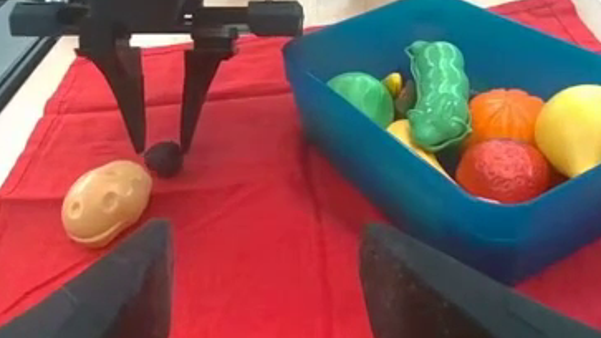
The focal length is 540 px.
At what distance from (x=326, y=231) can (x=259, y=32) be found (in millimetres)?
126

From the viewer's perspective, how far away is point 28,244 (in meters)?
0.314

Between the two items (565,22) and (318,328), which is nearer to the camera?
(318,328)

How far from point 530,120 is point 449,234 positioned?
0.317 ft

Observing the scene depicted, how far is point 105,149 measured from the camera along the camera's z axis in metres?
0.386

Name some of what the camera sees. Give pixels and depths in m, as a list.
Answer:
- berry (163, 156): 0.354 m
- blue tupperware (489, 255): 0.253 m

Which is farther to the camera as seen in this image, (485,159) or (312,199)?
(312,199)

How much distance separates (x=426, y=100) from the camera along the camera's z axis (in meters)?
0.315

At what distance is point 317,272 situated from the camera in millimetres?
283

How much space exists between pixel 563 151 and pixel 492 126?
1.76 inches

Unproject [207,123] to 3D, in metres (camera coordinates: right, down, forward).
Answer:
(-0.071, -0.035, 0.400)

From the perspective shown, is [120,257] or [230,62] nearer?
[120,257]

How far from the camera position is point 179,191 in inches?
13.43

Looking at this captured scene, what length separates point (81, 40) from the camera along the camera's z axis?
300mm

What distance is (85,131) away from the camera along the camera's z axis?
40.9 centimetres

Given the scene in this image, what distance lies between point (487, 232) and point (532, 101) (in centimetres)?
11.3

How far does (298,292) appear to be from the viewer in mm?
274

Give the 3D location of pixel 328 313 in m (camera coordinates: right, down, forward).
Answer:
(0.012, 0.070, 0.263)
